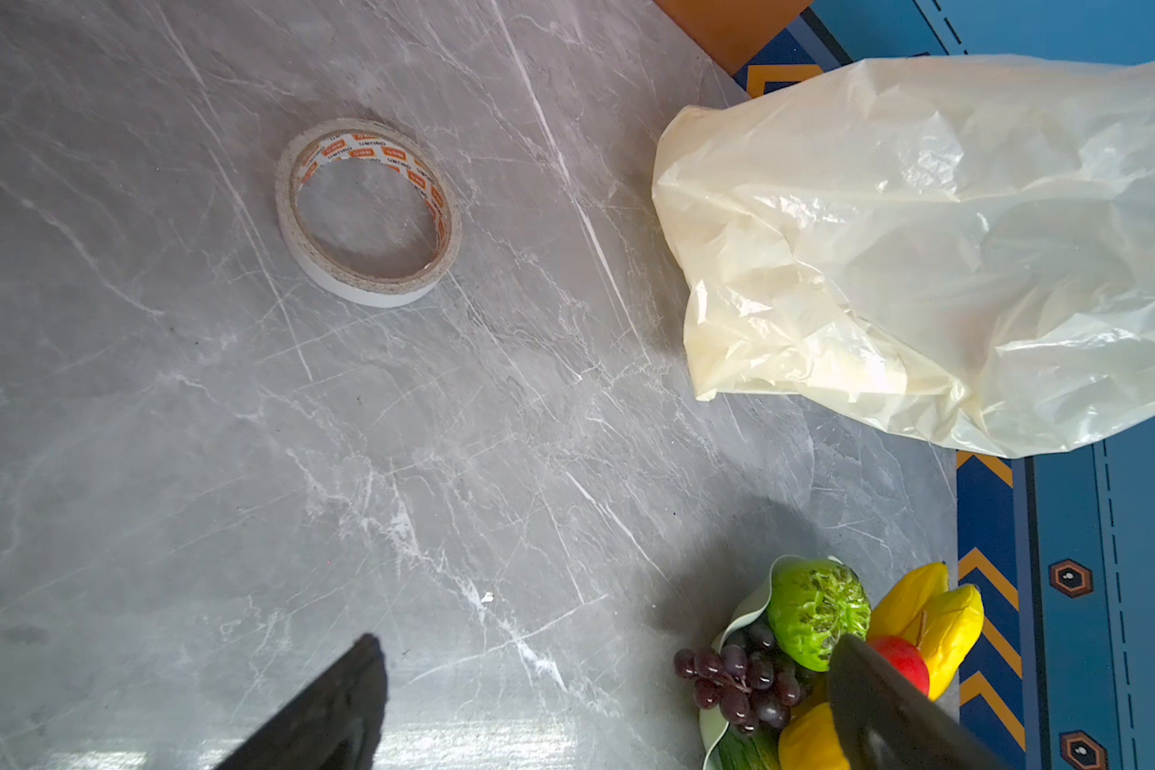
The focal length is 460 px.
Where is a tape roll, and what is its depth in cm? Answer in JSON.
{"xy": [337, 140], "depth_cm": 25.5}
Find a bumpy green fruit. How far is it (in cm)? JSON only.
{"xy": [819, 607], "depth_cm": 31.1}
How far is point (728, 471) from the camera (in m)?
0.423
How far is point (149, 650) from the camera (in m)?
0.206
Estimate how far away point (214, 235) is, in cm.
23.4
